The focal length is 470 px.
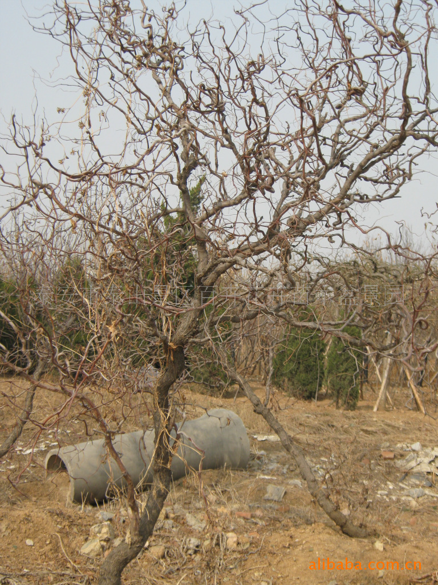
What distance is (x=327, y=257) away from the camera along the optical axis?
3701mm

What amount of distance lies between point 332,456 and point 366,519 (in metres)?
1.43

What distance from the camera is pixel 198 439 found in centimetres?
570

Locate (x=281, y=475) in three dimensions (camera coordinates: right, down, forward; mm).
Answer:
(802, 2341, 5988)

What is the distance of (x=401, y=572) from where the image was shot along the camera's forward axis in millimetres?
3309

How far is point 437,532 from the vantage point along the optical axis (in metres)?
4.27

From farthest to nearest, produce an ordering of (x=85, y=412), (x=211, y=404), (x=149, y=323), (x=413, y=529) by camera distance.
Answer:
1. (x=211, y=404)
2. (x=413, y=529)
3. (x=149, y=323)
4. (x=85, y=412)

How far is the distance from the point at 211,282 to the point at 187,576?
2.25 meters

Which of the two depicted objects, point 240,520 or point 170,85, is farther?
point 240,520

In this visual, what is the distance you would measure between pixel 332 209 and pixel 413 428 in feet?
22.1

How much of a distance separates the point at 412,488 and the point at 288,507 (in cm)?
195

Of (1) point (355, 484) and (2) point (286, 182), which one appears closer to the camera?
(2) point (286, 182)

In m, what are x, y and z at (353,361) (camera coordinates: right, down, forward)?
(3.06, 1.58, 10.61)

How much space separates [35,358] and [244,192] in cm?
531

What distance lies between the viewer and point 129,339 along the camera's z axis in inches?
122

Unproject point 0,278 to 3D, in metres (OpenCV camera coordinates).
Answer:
(-2.39, -0.15, 5.10)

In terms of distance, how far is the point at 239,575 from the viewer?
137 inches

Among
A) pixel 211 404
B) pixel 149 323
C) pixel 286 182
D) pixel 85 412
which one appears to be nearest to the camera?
pixel 85 412

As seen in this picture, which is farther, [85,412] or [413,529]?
[413,529]

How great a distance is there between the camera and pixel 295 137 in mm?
2957

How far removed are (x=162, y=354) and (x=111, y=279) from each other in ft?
3.43

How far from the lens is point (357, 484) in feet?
17.3

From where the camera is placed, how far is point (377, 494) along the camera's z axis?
5.15m
